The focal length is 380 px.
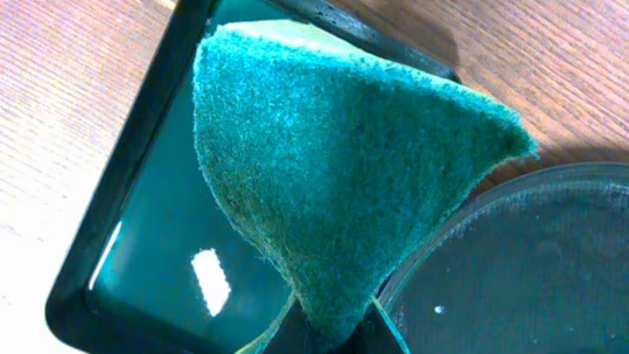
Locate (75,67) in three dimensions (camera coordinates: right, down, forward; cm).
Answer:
(-16.8, -7.7, 27.4)

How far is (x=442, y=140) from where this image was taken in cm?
6.6

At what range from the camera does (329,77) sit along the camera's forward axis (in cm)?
6.5

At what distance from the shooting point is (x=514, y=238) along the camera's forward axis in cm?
28.4

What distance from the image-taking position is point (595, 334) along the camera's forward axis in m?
0.29

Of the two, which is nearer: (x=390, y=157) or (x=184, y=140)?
(x=390, y=157)

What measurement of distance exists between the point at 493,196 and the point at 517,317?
0.10m

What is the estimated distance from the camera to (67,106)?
276 mm

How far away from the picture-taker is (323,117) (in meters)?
0.07

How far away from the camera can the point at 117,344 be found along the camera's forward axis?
27.2cm

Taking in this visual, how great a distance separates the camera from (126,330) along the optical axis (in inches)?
11.23

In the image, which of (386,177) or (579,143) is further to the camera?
(579,143)

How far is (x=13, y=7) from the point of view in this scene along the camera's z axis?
270mm

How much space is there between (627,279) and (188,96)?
368 millimetres

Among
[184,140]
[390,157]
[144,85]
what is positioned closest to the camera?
[390,157]

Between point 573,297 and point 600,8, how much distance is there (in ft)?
0.73

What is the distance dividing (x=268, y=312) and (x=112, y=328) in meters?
0.11

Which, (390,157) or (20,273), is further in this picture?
(20,273)

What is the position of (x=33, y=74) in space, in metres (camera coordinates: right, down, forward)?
(-0.197, -0.072, 0.274)

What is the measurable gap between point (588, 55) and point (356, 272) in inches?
12.00

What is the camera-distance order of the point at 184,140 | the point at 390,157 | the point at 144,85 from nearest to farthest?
1. the point at 390,157
2. the point at 144,85
3. the point at 184,140

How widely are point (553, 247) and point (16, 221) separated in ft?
1.33

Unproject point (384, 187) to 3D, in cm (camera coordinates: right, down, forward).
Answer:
(1.2, 0.2, 6.7)
